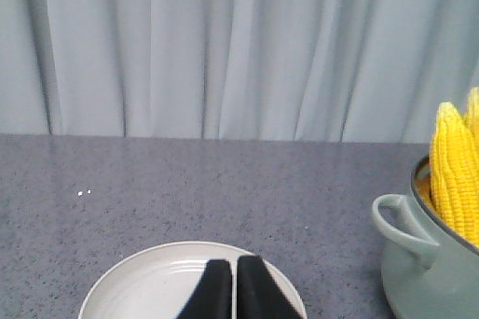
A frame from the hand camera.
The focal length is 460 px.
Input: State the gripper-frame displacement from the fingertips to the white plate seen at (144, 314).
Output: Left: 3.0 inches, down: 8.1 inches, forward: 9.8 inches.
